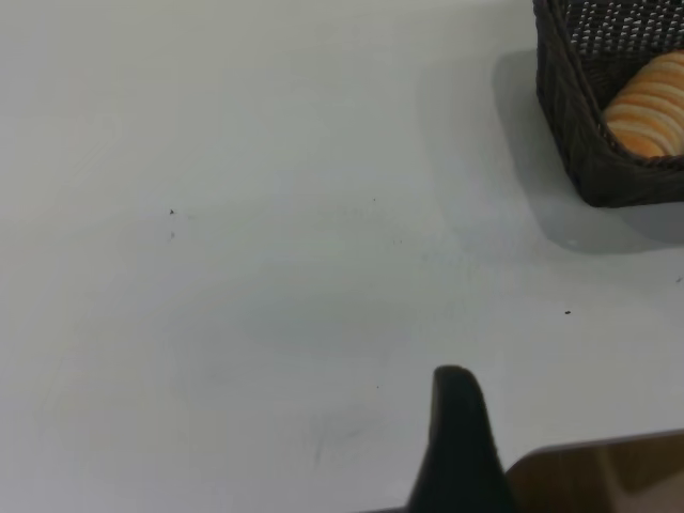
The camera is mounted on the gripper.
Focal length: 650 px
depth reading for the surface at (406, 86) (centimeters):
56
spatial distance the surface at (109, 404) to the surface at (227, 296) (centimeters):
10
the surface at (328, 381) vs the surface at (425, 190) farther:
surface at (425, 190)
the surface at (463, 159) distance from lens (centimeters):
52
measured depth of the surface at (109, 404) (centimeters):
43
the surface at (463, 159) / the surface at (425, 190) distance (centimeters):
4
